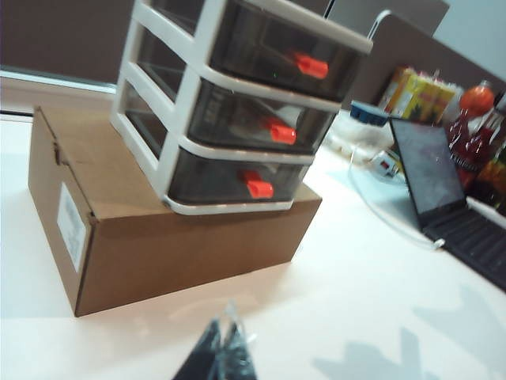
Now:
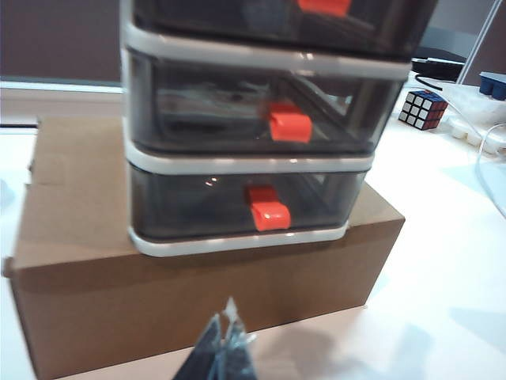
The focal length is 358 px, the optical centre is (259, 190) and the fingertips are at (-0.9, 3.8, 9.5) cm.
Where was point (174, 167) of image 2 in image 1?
[213, 154]
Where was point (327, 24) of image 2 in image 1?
[306, 78]
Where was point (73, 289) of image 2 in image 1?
[127, 237]
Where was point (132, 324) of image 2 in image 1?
[153, 268]
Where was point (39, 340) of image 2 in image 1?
[92, 277]
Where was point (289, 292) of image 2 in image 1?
[251, 248]
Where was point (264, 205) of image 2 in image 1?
[256, 182]
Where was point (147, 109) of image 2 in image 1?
[205, 116]
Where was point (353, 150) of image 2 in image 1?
[305, 151]
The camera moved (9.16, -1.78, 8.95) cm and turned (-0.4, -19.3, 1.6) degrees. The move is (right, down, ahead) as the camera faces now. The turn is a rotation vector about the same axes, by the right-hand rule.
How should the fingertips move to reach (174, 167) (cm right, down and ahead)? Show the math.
In image 1: (213, 154)
Lens distortion: small
With the camera's turn undone = (213, 154) rotated by (0.4, 19.3, -1.6) degrees = (334, 151)
Parallax in x = 334 - 174 = 160 px
Pixels from centre = 334 - 259 = 75 px
Depth = (focal length * move right - pixels from centre * move ahead) / parallax = (358 * 9.16 - 75 * 8.95) / 160 = (3279.28 - 671.25) / 160 = 2608.03 / 160 = 16.3 cm
Right of the camera = (x - centre x) * depth / focal length = (174 - 259) * 16.3 / 358 = -3.9 cm
Down from the camera = (y - centre y) * depth / focal length = (167 - 190) * 16.3 / 358 = -1.0 cm
From the fingertips = (right, down, depth) - fingertips = (-3.9, -1.0, 16.3) - (-0.9, 3.8, 9.5) = (-3.0, -4.8, 6.8) cm
If I closed now, would that point be between the fingertips? no
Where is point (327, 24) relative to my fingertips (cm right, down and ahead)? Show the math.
In image 1: (306, 78)
Lens distortion: small
With the camera's turn undone = (306, 78) rotated by (0.4, 19.3, -1.6) degrees = (436, 60)
Parallax in x = 436 - 327 = 109 px
Pixels from centre = 436 - 259 = 177 px
Depth = (focal length * move right - pixels from centre * move ahead) / parallax = (358 * 9.16 - 177 * 8.95) / 109 = (3279.28 - 1584.15) / 109 = 1695.13 / 109 = 15.6 cm
Right of the camera = (x - centre x) * depth / focal length = (327 - 259) * 15.6 / 358 = 3.0 cm
Down from the camera = (y - centre y) * depth / focal length = (24 - 190) * 15.6 / 358 = -7.2 cm
From the fingertips = (right, down, depth) - fingertips = (3.0, -7.2, 15.6) - (-0.9, 3.8, 9.5) = (3.9, -11.0, 6.1) cm
If I closed now, would that point be between the fingertips? no
